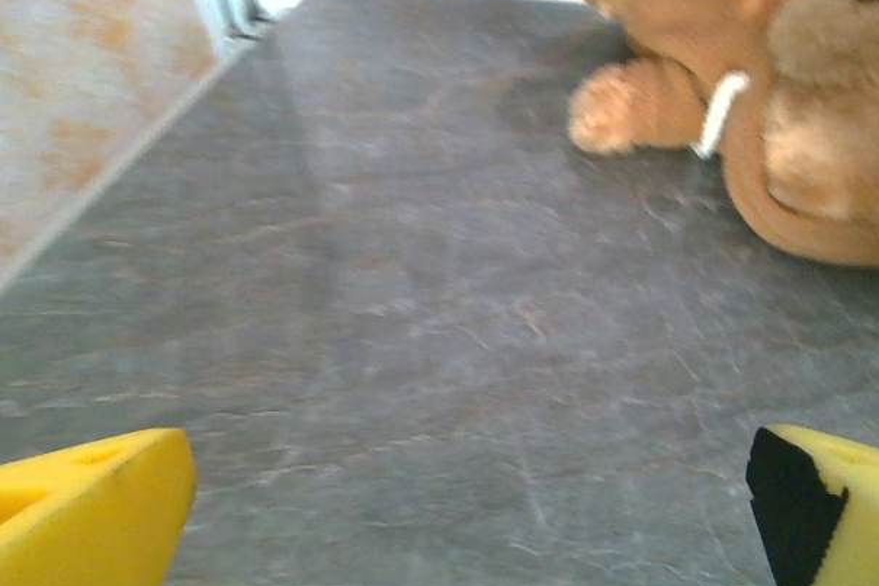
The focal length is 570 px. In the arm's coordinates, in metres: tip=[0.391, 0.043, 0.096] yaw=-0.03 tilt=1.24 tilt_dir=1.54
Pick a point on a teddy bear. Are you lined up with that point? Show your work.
Teddy bear: pixel (770, 70)
Going straight down, the gripper lands: below the image
Gap right in the image ≈ 0.119 m
Gap up in the image ≈ 0.166 m
Image right, in the arm's axes = (cos(yaw), sin(yaw)) = (cos(-0.03), sin(-0.03)) = (1.000, -0.030)
Image up, in the arm's axes = (-sin(yaw), cos(yaw)) = (0.030, 1.000)
Move = gap right * image right + gap up * image up = 0.119 * (1.000, -0.030) + 0.166 * (0.030, 1.000) = (0.124, 0.162) m
New position = tip + move = (0.391, 0.043) + (0.124, 0.162) = (0.515, 0.205) m
Length of the move = sqrt(0.124^2 + 0.162^2) = 0.204 m
Lined up (within 0.02 m)? 0.204 >= 0.02, so no
